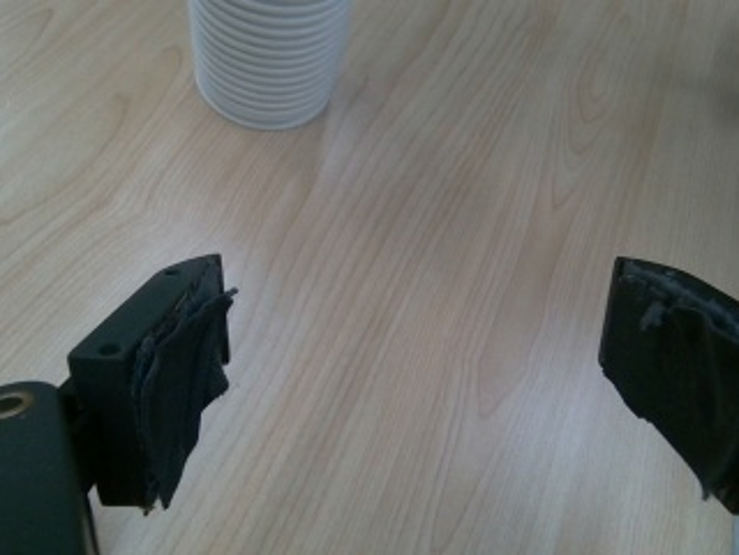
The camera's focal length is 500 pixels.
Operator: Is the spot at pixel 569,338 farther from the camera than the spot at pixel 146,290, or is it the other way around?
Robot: spot at pixel 569,338
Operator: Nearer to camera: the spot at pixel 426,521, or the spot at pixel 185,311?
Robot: spot at pixel 185,311
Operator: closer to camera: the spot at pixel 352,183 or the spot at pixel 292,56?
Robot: spot at pixel 292,56
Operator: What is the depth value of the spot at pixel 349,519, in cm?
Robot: 19.2
